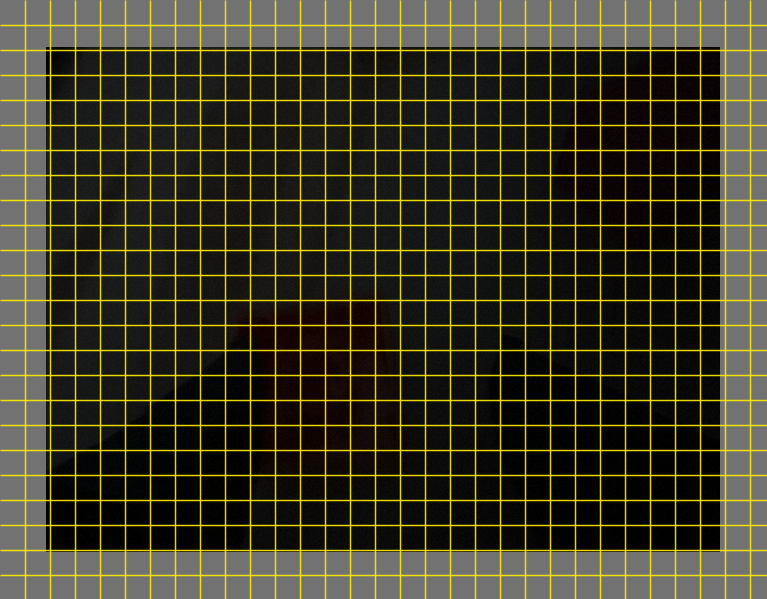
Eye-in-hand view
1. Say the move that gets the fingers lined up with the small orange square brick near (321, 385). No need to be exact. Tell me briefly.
1 cm left and 0 cm down, then it's aligned.
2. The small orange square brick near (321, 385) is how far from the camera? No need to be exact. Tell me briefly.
Somewhere near 11 cm.
